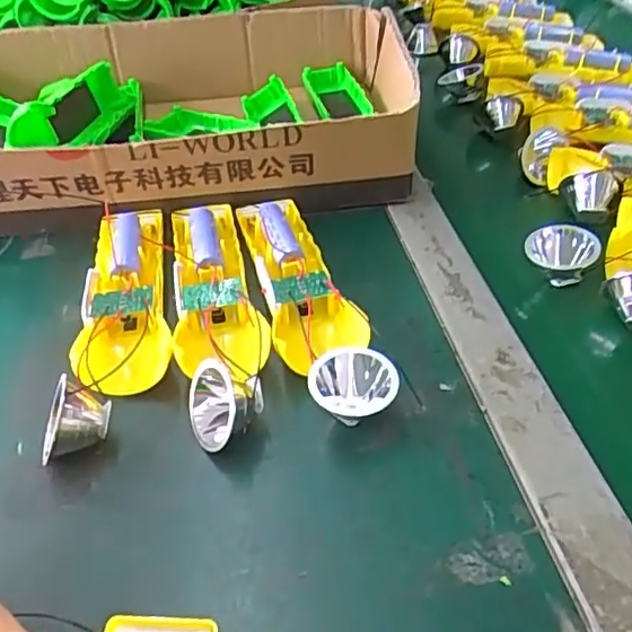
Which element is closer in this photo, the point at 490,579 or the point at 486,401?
the point at 490,579

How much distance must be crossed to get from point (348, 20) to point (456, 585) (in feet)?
1.743

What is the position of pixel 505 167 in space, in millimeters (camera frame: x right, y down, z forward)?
(170, -133, 574)

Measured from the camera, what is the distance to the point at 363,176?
18.20 inches

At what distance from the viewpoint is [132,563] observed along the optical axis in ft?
0.908

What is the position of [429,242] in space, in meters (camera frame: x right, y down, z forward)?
(0.079, -0.052, 0.447)

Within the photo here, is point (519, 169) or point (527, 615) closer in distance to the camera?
point (527, 615)

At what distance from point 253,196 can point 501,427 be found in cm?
24.2

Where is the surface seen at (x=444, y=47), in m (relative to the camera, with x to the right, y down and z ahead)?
(0.140, -0.293, 0.698)

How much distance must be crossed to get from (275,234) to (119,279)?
10.0cm

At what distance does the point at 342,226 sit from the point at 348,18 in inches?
10.15

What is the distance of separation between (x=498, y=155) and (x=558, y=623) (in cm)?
43.3

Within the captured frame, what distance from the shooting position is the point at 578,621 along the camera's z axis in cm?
25.5

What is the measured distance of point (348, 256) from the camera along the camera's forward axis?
0.465 metres

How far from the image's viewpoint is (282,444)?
331 mm

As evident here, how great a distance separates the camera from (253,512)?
29.6 cm

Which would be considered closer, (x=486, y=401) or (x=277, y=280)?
(x=486, y=401)

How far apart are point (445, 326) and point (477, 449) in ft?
0.306

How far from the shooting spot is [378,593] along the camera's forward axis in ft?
0.875

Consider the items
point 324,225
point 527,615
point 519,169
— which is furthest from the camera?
point 519,169

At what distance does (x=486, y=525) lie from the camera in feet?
0.941

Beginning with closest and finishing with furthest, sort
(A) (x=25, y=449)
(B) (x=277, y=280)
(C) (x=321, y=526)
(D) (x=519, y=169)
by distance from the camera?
1. (C) (x=321, y=526)
2. (A) (x=25, y=449)
3. (B) (x=277, y=280)
4. (D) (x=519, y=169)

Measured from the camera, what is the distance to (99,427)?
0.318 m
